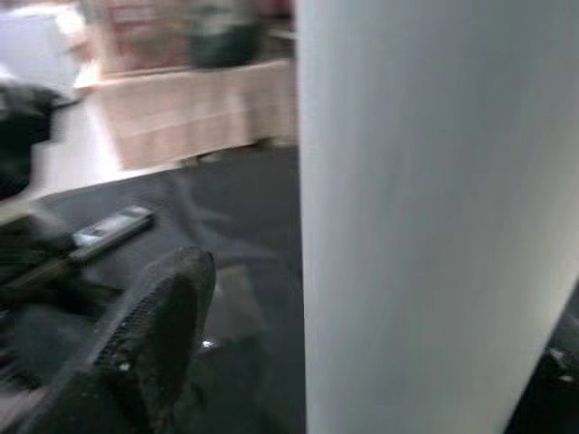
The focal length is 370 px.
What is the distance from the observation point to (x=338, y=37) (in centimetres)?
4.2

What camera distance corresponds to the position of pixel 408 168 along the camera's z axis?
0.044 metres

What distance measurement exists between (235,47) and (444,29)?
88.8 centimetres

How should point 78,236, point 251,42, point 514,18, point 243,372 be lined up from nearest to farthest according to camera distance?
point 514,18, point 243,372, point 78,236, point 251,42

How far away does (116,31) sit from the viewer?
89.3cm

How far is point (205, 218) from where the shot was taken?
1.173ft

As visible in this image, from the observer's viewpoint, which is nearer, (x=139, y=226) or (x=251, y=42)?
(x=139, y=226)

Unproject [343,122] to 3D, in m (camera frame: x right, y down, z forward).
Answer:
(0.007, -0.011, 0.046)

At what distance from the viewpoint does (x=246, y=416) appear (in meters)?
0.191

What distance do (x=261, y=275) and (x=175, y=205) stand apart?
144 mm

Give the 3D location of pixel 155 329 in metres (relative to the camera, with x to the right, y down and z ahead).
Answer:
(-0.024, 0.021, 0.066)

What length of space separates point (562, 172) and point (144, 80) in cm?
100.6

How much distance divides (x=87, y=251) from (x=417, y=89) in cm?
32.6

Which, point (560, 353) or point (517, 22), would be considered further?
point (560, 353)

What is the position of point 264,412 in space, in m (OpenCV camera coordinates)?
(-0.013, 0.105, 0.193)

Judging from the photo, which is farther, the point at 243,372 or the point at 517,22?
the point at 243,372

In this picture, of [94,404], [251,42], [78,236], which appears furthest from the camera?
[251,42]

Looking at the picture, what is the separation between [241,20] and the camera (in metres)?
0.816

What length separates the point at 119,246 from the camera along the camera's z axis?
32.3 cm

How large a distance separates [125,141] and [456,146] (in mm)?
1067

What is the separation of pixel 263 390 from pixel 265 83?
2.867 ft

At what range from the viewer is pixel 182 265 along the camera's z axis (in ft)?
0.257

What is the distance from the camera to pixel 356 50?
4.2 cm
